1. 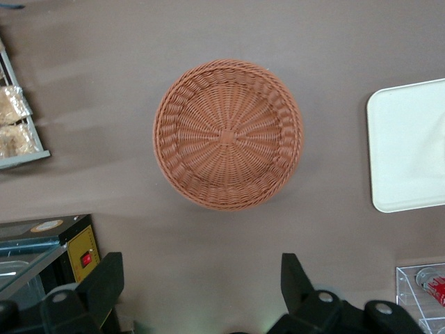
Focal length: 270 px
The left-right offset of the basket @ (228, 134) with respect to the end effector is 0.023m to the right.
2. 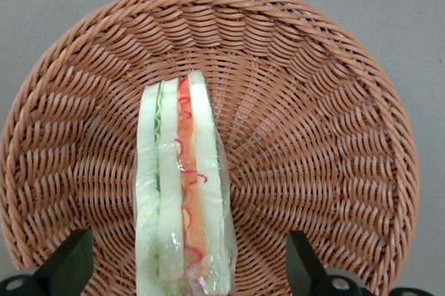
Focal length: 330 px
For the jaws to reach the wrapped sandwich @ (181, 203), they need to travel 0.007m to the left, 0.011m up and 0.016m forward.
